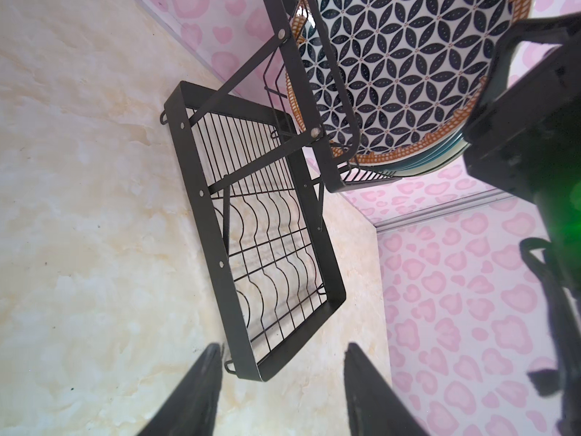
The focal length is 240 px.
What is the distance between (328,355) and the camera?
53.9 centimetres

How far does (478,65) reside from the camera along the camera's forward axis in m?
0.236

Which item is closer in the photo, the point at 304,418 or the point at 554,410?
the point at 304,418

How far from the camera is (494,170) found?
13.4cm

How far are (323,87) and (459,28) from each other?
5.26 inches

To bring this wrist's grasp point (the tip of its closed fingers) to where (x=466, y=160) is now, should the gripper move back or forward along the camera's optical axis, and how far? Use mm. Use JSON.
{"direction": "forward", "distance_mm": 40}

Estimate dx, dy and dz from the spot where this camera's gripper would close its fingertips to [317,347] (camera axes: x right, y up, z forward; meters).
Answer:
(0.059, -0.206, 0.423)

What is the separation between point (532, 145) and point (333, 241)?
0.579 metres

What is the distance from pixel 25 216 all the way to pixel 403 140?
1.335ft

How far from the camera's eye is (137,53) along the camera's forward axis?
37.7 cm

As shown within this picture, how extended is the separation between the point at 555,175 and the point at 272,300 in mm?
405

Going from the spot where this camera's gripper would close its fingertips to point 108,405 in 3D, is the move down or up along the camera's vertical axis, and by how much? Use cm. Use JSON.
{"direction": "down", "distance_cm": 13.2}

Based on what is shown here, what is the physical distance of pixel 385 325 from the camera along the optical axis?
2.635 ft

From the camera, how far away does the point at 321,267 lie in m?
0.557

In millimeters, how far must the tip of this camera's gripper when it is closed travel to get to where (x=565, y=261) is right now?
124

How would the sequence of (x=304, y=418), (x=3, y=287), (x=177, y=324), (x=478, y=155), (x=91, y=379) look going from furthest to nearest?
(x=304, y=418)
(x=177, y=324)
(x=91, y=379)
(x=3, y=287)
(x=478, y=155)

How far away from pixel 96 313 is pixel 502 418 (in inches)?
35.39

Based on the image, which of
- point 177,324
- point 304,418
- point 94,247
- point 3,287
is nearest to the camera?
point 3,287

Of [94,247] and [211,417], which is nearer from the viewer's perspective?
[211,417]

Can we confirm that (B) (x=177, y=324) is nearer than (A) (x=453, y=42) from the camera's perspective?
No

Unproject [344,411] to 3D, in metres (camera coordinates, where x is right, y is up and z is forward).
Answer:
(0.116, -0.391, 0.530)

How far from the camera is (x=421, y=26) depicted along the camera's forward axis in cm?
25.1

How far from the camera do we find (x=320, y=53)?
0.271 metres

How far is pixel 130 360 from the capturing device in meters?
0.270

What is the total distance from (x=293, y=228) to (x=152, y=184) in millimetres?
301

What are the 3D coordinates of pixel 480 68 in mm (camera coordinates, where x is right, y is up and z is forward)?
(180, 133, 236)

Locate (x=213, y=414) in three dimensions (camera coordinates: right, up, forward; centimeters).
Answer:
(-2.7, -6.5, 8.5)
